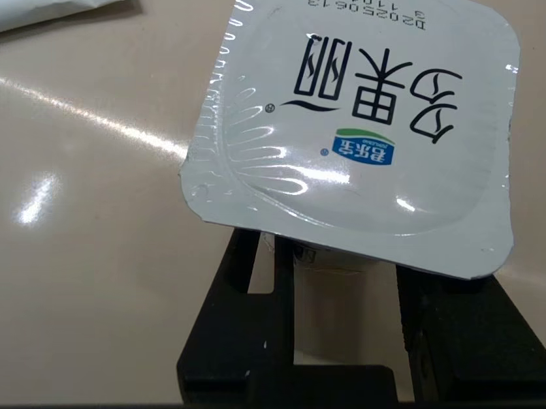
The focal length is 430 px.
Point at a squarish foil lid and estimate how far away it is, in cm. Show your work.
Position in the image: (368, 121)
Endpoints: (211, 78), (508, 146)
Span in the image = √((508 - 211)² + (146 - 78)²) = 305 px
Real span ≈ 6.2 cm
Depth = focal length · real span / span in the image = 430 · 6.2 / 305 = 8.7 cm
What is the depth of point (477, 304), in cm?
8.2
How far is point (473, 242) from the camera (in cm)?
7.9
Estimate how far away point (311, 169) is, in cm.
8.1
